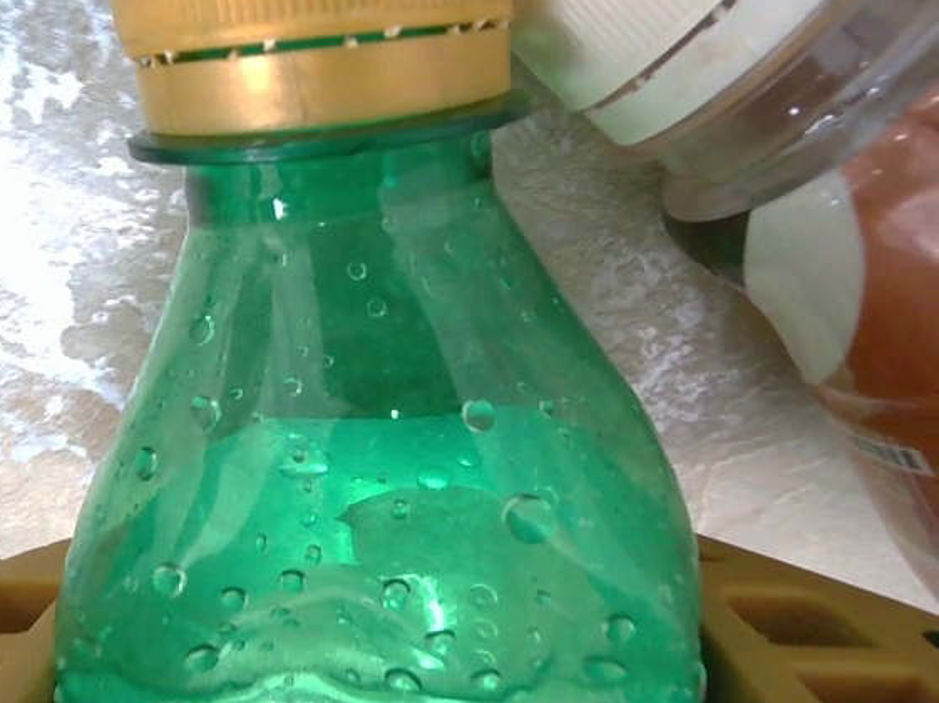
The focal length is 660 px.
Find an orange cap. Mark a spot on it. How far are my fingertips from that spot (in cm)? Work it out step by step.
Where the fingertips would meet: pixel (404, 550), depth ≈ 9.4 cm
Orange cap: pixel (312, 15), depth ≈ 5.3 cm
Forward = object depth − fingertip depth = 5.3 − 9.4 = -4.1 cm
Right of the fingertips ≈ -0.8 cm
Down from the fingertips ≈ -5.8 cm
Straight-line distance = √(forward² + right² + down²) = √((-4.1)² + (-0.8)² + (-5.8)²) = 7.1 cm
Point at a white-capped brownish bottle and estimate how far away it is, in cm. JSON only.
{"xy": [805, 216], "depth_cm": 5.5}
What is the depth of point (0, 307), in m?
0.091
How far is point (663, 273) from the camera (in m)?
0.093
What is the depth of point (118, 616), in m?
0.055
